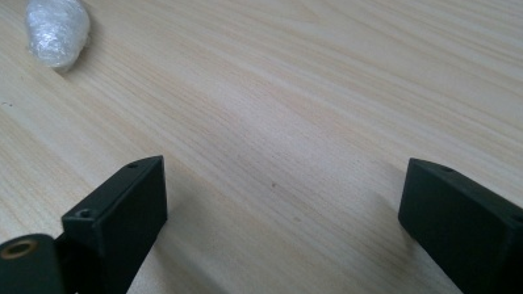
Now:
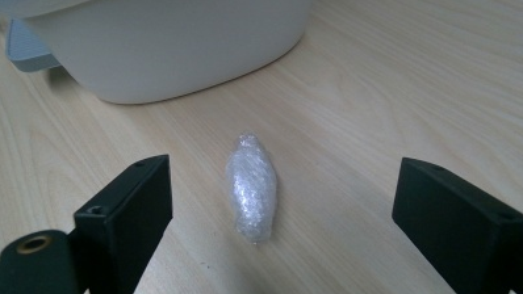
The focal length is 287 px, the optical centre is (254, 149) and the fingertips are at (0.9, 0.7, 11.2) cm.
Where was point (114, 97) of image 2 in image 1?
out of view
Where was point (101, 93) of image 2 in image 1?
out of view
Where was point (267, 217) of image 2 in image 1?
[69, 39]
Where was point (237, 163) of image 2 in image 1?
out of view
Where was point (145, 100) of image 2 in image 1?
out of view
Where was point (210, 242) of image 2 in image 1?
[15, 84]
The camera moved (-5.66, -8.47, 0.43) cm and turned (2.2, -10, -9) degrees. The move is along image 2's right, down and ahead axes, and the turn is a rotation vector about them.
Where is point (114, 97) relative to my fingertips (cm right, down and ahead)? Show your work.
Match in image 1: out of view, so can't triangulate
Estimated depth ≈ 18.4 cm
Right of the camera = (x − centre x) × depth ÷ focal length = (114 − 254) × 18.4 ÷ 287 = -9.0 cm
Down from the camera = (y − centre y) × depth ÷ focal length = (97 − 149) × 18.4 ÷ 287 = -3.3 cm
From the fingertips = (right, down, depth) − fingertips = (-9.0, -3.3, 18.4) − (0.9, 0.7, 11.2) = (-9.9, -4.0, 7.2) cm
If I closed now, would that point be between the fingertips? no
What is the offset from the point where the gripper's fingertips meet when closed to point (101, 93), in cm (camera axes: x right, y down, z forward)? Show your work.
Match in image 1: out of view, so can't triangulate
Estimated depth ≈ 18.3 cm
Right of the camera = (x − centre x) × depth ÷ focal length = (101 − 254) × 18.3 ÷ 287 = -9.8 cm
Down from the camera = (y − centre y) × depth ÷ focal length = (93 − 149) × 18.3 ÷ 287 = -3.6 cm
From the fingertips = (right, down, depth) − fingertips = (-9.8, -3.6, 18.3) − (0.9, 0.7, 11.2) = (-10.7, -4.3, 7.1) cm
If I closed now, would that point be between the fingertips? no
